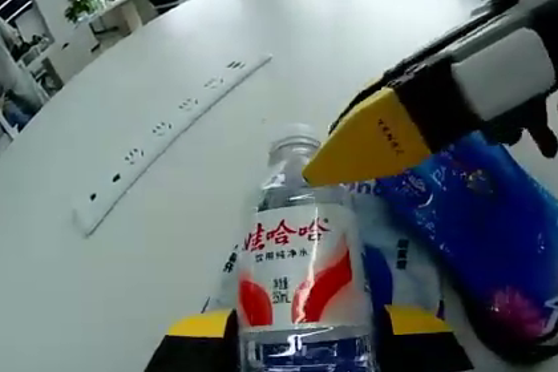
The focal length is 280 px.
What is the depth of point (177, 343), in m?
0.08
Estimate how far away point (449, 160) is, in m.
0.14
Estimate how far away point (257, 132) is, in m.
0.24
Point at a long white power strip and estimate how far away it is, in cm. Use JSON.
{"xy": [93, 205], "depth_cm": 22.2}
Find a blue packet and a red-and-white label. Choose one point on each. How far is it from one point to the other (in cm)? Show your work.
Blue packet: pixel (521, 253), depth ≈ 11.0 cm
Red-and-white label: pixel (299, 251), depth ≈ 9.9 cm
Offset across the image ≈ 11.5 cm
Depth offset = 11.0 - 9.9 = 1.1 cm
Distance = √(offset across the image² + depth offset²) = √(11.5² + 1.1²) = 11.6 cm
